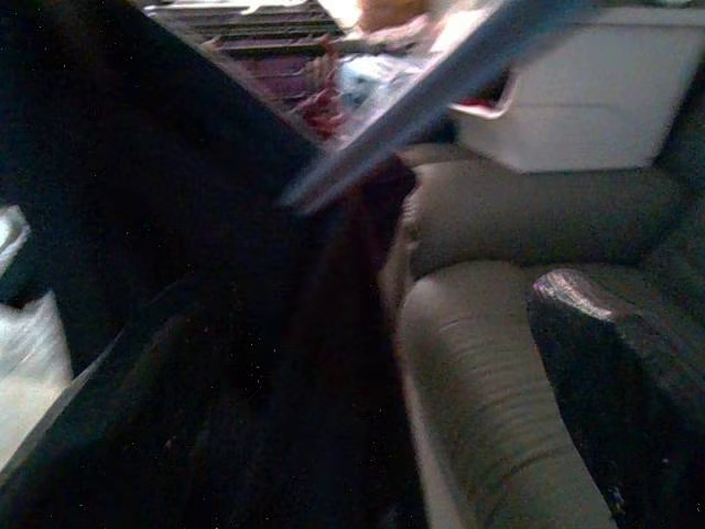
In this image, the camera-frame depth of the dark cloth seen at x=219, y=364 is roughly 8.8 centimeters.
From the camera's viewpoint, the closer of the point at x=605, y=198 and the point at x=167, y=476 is the point at x=167, y=476.
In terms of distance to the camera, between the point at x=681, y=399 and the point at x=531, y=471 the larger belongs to the point at x=531, y=471.
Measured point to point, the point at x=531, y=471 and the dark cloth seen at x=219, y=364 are 51.3 centimeters apart.
